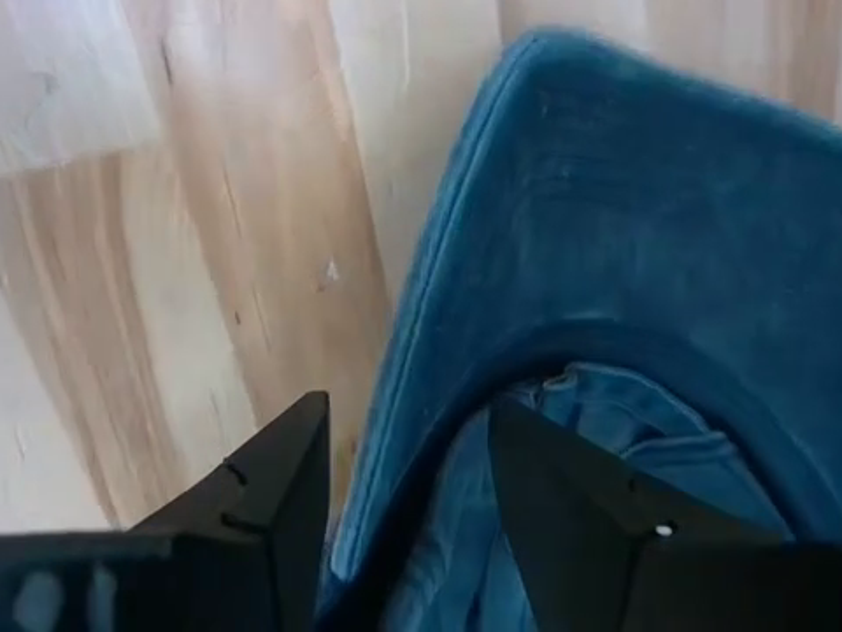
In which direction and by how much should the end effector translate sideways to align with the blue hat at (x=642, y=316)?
Right by 3.0 inches

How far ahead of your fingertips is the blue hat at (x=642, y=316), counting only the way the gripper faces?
2.7 inches

